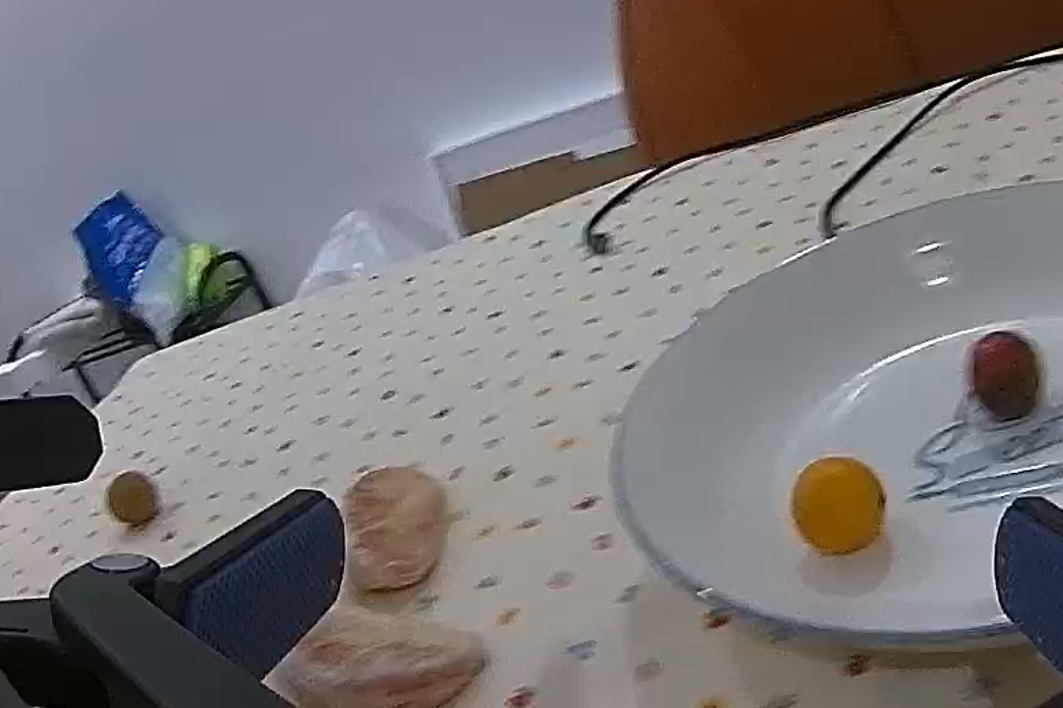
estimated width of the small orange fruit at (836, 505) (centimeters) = 2.4
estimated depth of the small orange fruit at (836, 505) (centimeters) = 25.8
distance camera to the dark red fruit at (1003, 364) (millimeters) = 280
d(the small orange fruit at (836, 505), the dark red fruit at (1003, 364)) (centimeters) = 6.5
